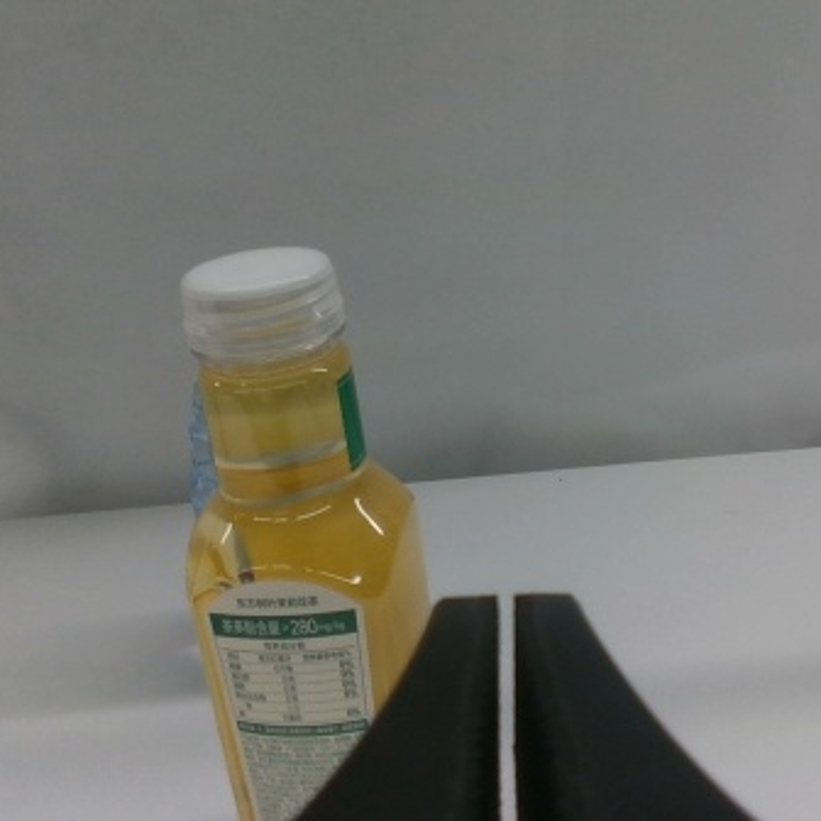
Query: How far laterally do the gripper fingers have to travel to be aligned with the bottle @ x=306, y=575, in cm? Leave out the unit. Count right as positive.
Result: -4.8
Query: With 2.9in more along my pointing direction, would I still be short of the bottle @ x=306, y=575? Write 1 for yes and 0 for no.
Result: 1
